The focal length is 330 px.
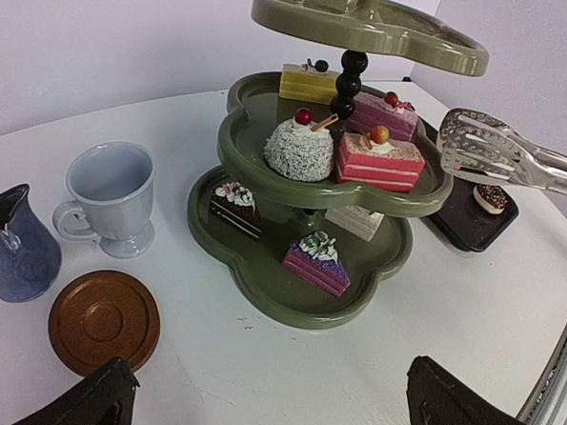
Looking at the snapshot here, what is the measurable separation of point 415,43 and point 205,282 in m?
0.279

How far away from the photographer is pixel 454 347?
0.316 m

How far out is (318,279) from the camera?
1.081ft

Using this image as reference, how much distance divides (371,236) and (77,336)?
0.341 m

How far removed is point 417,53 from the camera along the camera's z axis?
0.168 metres

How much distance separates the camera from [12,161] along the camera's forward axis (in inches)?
14.39

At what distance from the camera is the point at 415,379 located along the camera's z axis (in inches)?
3.50

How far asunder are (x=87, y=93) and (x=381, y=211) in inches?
20.48

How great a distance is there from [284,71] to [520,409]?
483 millimetres

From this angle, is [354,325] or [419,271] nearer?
[354,325]

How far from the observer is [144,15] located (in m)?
0.430

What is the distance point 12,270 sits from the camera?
22.4cm

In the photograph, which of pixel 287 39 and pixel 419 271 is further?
pixel 287 39

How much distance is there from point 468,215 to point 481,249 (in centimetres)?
9.8

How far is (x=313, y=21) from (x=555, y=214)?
760 millimetres

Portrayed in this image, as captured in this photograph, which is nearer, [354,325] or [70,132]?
[354,325]

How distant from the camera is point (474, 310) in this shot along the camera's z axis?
1.174 ft

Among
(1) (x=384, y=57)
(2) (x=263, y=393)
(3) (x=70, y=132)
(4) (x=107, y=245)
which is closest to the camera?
(2) (x=263, y=393)

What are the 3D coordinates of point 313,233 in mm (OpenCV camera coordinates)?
(31, 23, 343)

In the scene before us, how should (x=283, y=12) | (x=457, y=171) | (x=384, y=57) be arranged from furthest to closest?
(x=384, y=57) > (x=457, y=171) > (x=283, y=12)

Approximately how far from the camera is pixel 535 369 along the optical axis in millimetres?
307

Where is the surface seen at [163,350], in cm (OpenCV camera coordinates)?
(-10.7, 12.4, 25.9)

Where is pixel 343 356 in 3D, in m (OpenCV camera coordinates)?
(0.059, 0.140, 0.290)
